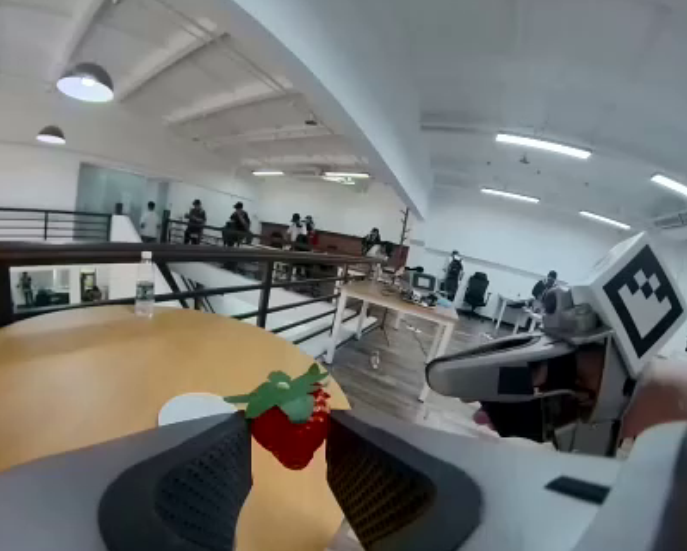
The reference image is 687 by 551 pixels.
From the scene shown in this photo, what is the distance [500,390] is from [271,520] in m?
0.35

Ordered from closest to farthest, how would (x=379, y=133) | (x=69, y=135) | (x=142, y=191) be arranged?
(x=379, y=133) → (x=69, y=135) → (x=142, y=191)

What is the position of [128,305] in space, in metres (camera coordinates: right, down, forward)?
(-0.810, 0.113, 0.771)

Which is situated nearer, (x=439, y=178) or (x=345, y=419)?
(x=345, y=419)

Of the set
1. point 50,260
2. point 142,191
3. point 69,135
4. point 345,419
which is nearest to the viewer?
point 345,419

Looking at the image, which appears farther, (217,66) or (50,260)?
(217,66)

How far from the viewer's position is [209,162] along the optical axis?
22.165 ft

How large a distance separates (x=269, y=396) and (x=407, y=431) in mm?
58

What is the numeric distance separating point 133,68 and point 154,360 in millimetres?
5863

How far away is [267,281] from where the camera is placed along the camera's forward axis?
1.64 metres

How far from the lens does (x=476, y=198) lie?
21.381ft

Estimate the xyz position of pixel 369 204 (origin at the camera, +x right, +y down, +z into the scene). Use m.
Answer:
(0.687, -1.824, 6.643)

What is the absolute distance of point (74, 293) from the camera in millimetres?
3692

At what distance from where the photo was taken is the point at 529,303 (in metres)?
4.56

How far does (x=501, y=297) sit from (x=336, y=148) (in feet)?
17.65

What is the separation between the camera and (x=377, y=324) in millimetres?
4107

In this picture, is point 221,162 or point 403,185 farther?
point 221,162

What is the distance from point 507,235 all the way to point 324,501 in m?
7.42

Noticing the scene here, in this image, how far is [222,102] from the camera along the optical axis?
4410 mm

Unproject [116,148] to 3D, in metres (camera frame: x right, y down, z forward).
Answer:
(-5.057, -3.057, 4.221)

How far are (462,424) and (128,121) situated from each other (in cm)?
804.3

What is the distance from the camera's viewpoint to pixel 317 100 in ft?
6.03

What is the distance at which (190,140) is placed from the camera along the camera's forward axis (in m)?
6.00
